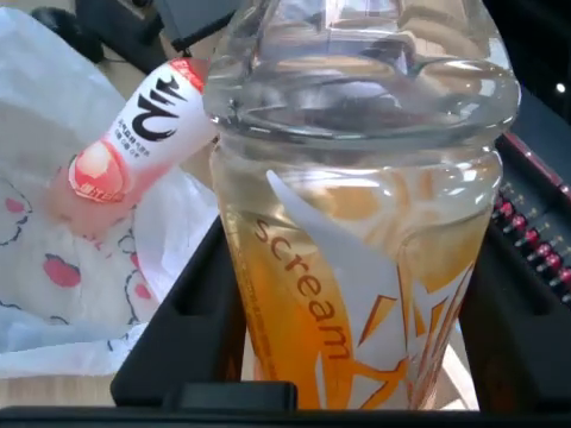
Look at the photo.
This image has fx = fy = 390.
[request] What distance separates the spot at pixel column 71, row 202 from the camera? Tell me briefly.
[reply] Looking through the camera, the spot at pixel column 71, row 202 is about 31.0 centimeters away.
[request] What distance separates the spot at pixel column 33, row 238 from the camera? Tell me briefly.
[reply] Looking through the camera, the spot at pixel column 33, row 238 is about 28.7 centimeters away.
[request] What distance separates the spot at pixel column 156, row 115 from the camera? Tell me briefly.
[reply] Looking through the camera, the spot at pixel column 156, row 115 is about 26.9 centimeters away.
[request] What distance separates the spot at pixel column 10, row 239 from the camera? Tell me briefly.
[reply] Looking through the camera, the spot at pixel column 10, row 239 is about 27.3 centimeters away.
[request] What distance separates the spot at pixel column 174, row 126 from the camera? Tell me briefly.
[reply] Looking through the camera, the spot at pixel column 174, row 126 is about 27.4 centimeters away.
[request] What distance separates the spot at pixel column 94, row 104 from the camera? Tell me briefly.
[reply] Looking through the camera, the spot at pixel column 94, row 104 is about 34.3 centimeters away.
